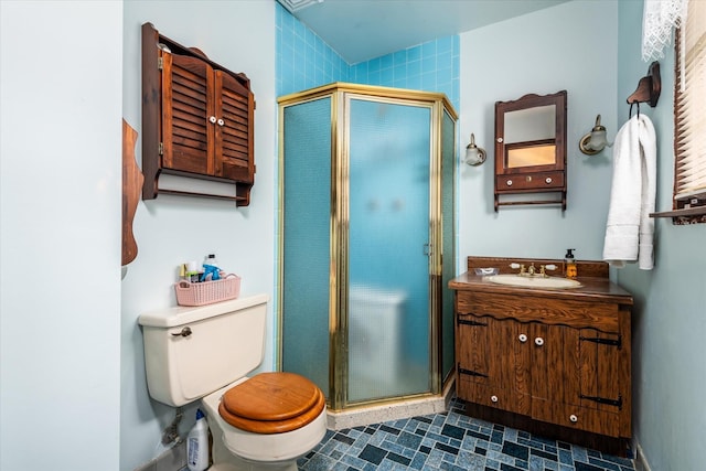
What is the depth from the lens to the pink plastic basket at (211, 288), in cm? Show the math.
Edge pixels: (175, 295), (240, 286)
True size across the view: about 29.5 cm
Size in pixels = sqrt((240 - 175)^2 + (295 - 286)^2) = 66 px
Focal length: about 330 px
Depth = focal length * true size / size in pixels = 330 * 29.5 / 66 = 147.5 cm
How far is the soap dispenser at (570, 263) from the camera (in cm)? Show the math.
Edge pixels: (568, 248), (572, 279)
True size across the view: about 19.0 cm
Size in pixels = sqrt((572 - 568)^2 + (279 - 248)^2) = 31 px
Depth = focal length * true size / size in pixels = 330 * 19.0 / 31 = 202.3 cm
